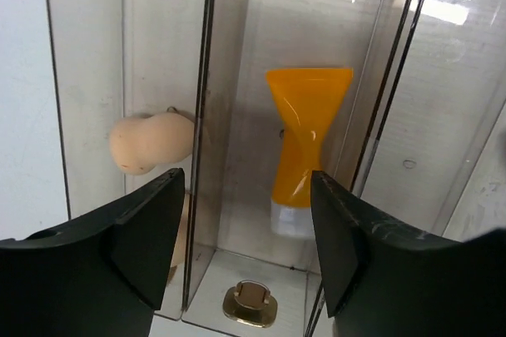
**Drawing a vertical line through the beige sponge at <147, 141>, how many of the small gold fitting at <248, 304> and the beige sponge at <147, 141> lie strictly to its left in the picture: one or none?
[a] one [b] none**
[b]

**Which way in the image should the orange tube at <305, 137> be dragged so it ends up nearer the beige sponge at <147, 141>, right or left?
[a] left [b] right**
[a]

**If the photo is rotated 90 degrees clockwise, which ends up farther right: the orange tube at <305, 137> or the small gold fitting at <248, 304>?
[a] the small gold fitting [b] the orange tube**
[b]

